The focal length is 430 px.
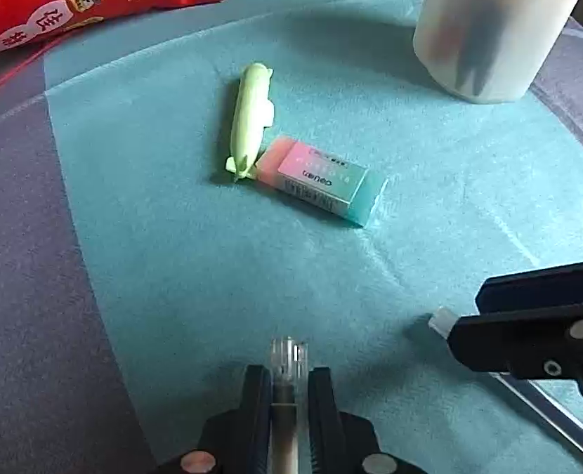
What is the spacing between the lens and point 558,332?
0.293 ft

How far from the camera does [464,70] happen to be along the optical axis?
0.195 m

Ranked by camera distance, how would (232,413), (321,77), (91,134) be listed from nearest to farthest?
(232,413) < (91,134) < (321,77)

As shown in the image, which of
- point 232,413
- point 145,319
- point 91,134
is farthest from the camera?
point 91,134

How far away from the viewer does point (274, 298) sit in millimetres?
146

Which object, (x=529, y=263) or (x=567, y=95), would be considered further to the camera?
(x=567, y=95)

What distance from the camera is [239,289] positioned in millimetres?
147

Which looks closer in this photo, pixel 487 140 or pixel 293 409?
pixel 293 409

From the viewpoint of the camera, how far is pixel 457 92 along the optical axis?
0.676 feet

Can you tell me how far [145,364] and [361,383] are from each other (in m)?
0.071

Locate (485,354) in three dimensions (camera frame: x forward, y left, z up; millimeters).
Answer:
(112, -56, -33)

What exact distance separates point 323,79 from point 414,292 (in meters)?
0.116

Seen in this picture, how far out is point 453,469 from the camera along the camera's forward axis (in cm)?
11.7

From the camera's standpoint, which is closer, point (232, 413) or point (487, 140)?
point (232, 413)

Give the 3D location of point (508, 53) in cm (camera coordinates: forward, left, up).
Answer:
(17.9, -10.5, 9.2)

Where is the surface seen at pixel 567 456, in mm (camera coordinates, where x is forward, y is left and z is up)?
(117, -101, -77)

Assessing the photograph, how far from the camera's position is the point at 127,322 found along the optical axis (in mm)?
139

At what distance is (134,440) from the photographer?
0.118 m

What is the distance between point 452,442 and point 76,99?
0.224m

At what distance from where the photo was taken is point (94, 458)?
0.114m

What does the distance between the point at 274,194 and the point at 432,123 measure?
8.8 cm

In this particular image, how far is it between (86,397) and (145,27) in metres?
0.208

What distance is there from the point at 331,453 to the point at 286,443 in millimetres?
33
